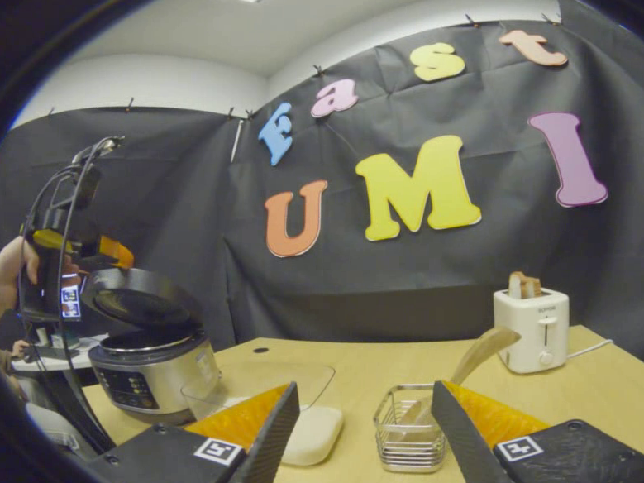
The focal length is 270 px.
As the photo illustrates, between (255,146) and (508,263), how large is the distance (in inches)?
50.01

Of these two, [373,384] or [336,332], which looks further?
[336,332]

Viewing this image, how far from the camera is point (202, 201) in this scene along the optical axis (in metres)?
1.281

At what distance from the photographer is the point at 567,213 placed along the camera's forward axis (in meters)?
0.467

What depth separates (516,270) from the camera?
1.799 ft

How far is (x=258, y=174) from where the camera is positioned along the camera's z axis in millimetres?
1253

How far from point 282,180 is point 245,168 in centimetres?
33.8

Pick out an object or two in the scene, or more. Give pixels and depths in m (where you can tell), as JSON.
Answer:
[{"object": "rice cooker", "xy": [152, 370], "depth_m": 0.317}, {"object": "wooden spoon", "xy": [483, 350]}, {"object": "white toaster", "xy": [532, 329], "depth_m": 0.354}, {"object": "wire chopstick holder", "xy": [408, 437]}, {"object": "clear glass container", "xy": [259, 379]}]

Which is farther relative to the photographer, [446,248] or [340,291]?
[340,291]

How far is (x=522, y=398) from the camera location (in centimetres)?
27.8

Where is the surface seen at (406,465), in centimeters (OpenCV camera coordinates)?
(8.3, 27.2, 18.8)

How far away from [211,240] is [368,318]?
907 mm

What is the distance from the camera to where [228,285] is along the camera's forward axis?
4.255 ft

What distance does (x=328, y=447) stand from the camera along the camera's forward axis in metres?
0.249

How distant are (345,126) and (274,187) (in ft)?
1.367

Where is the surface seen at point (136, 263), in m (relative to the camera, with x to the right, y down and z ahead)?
(-0.785, 0.058, 0.949)

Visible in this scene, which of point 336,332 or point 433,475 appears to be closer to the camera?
point 433,475

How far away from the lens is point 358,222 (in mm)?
860
